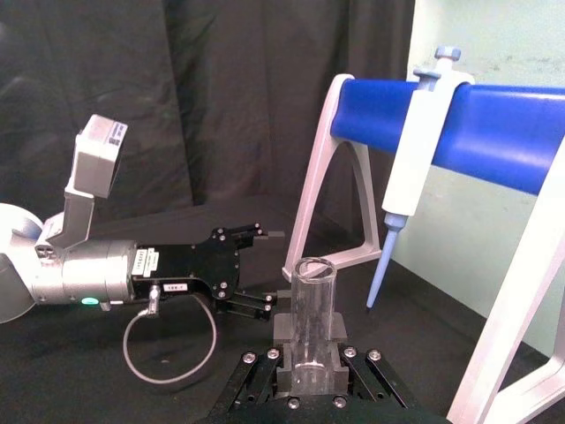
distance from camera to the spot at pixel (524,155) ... 234 millimetres
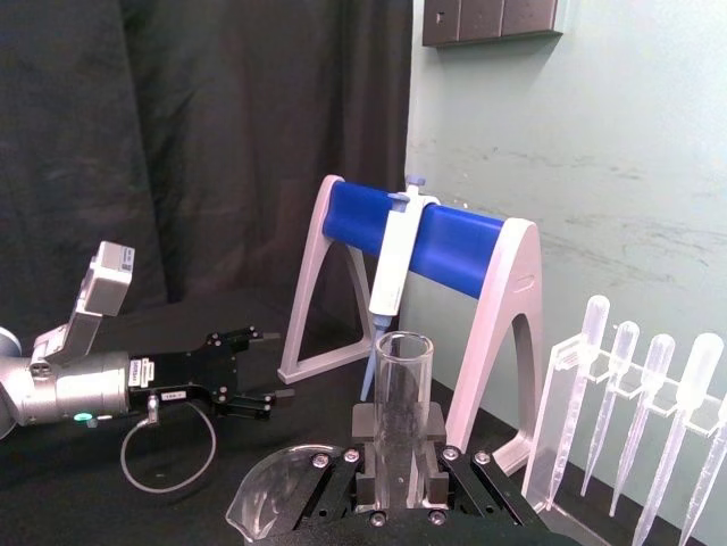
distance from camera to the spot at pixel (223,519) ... 407 millimetres
